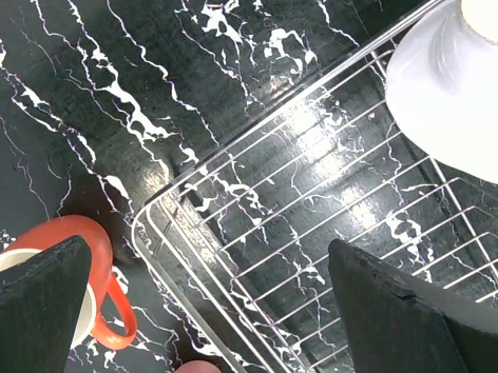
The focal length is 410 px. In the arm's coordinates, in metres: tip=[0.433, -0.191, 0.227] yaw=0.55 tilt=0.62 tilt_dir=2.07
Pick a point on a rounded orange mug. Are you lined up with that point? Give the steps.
Rounded orange mug: at (56, 230)
Going straight down, the gripper lands at: (204, 153)
Offset right in the image ≈ -0.107 m
Offset up in the image ≈ -0.045 m
Image right, in the arm's axes = (cos(yaw), sin(yaw)) = (cos(0.55), sin(0.55)) = (0.853, 0.523)
Image up, in the arm's axes = (-sin(yaw), cos(yaw)) = (-0.523, 0.853)
Move = offset right × image right + offset up × image up = -0.107 × (0.853, 0.523) + (-0.045) × (-0.523, 0.853) = (-0.068, -0.094) m
Goal = tip + move = (0.433, -0.191) + (-0.068, -0.094) = (0.365, -0.285) m
Distance to move = √((-0.068)² + (-0.094)²) = 0.116 m
Lined up (within 0.02 m)? 0.116 ≥ 0.02, so no
